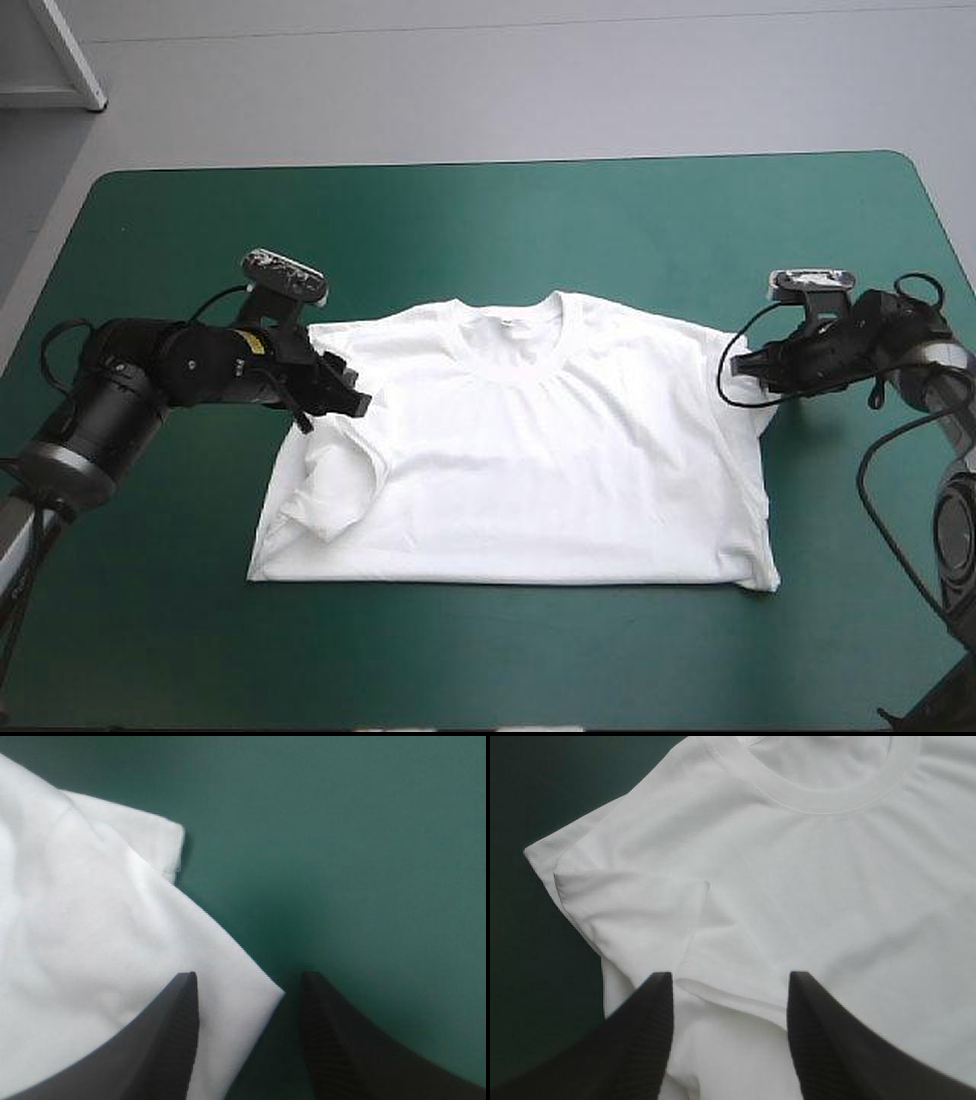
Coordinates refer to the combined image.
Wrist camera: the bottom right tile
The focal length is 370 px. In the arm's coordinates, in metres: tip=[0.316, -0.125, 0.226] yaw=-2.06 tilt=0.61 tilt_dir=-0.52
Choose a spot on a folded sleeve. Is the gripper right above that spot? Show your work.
Folded sleeve: at (634, 919)
Where the gripper would land: (730, 995)
Offset right in the image ≈ -0.067 m
Offset up in the image ≈ 0.055 m
Image right, in the arm's axes = (cos(yaw), sin(yaw)) = (cos(-2.06), sin(-2.06)) = (-0.470, -0.883)
Image up, in the arm's axes = (-sin(yaw), cos(yaw)) = (0.883, -0.470)
Move = offset right × image right + offset up × image up = -0.067 × (-0.470, -0.883) + 0.055 × (0.883, -0.470) = (0.080, 0.033) m
New position = tip + move = (0.316, -0.125) + (0.080, 0.033) = (0.396, -0.092) m
Length of the move = √(0.080² + 0.033²) = 0.087 m
Lined up (within 0.02 m)? 0.087 ≥ 0.02, so no
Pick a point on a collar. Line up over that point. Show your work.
Collar: at (832, 800)
Where the gripper would land: (730, 995)
Offset right in the image ≈ 0.086 m
Offset up in the image ≈ 0.148 m
Image right, in the arm's axes = (cos(yaw), sin(yaw)) = (cos(-2.06), sin(-2.06)) = (-0.470, -0.883)
Image up, in the arm's axes = (-sin(yaw), cos(yaw)) = (0.883, -0.470)
Move = offset right × image right + offset up × image up = 0.086 × (-0.470, -0.883) + 0.148 × (0.883, -0.470) = (0.090, -0.145) m
New position = tip + move = (0.316, -0.125) + (0.090, -0.145) = (0.406, -0.270) m
Length of the move = √(0.090² + (-0.145)²) = 0.171 m
Already lined up (within 0.02 m)? 0.171 ≥ 0.02, so no
